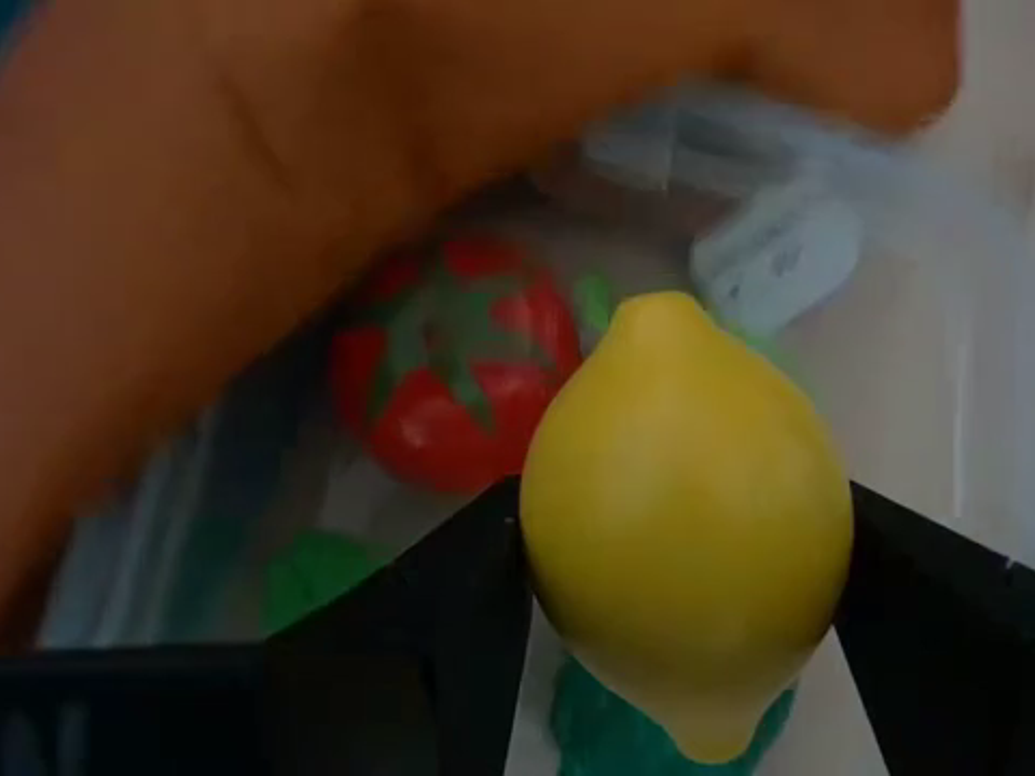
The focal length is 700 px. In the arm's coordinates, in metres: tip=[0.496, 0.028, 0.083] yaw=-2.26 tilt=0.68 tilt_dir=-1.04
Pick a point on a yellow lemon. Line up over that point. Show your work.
Yellow lemon: pixel (684, 518)
Where the gripper would land: (677, 516)
Offset right in the picture: about -0.011 m
Offset up in the picture: about -0.004 m
Picture right, in the arm's axes = (cos(yaw), sin(yaw)) = (cos(-2.26), sin(-2.26)) = (-0.636, -0.772)
Picture up, in the arm's axes = (-sin(yaw), cos(yaw)) = (0.772, -0.636)
Move = offset right * picture right + offset up * picture up = -0.011 * (-0.636, -0.772) + (-0.004) * (0.772, -0.636) = (0.004, 0.011) m
Goal = tip + move = (0.496, 0.028) + (0.004, 0.011) = (0.500, 0.039) m
Length of the move = sqrt(0.004^2 + 0.011^2) = 0.012 m
Already lined up (within 0.02 m)? 0.012 < 0.02, so yes
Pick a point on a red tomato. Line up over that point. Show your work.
Red tomato: pixel (447, 378)
Where the gripper would land: (677, 516)
Offset right in the picture: about -0.036 m
Offset up in the picture: about 0.029 m
Picture right, in the arm's axes = (cos(yaw), sin(yaw)) = (cos(-2.26), sin(-2.26)) = (-0.636, -0.772)
Picture up, in the arm's axes = (-sin(yaw), cos(yaw)) = (0.772, -0.636)
Move = offset right * picture right + offset up * picture up = -0.036 * (-0.636, -0.772) + 0.029 * (0.772, -0.636) = (0.045, 0.009) m
Goal = tip + move = (0.496, 0.028) + (0.045, 0.009) = (0.541, 0.037) m
Length of the move = sqrt(0.045^2 + 0.009^2) = 0.046 m
Already lined up (within 0.02 m)? 0.046 >= 0.02, so no
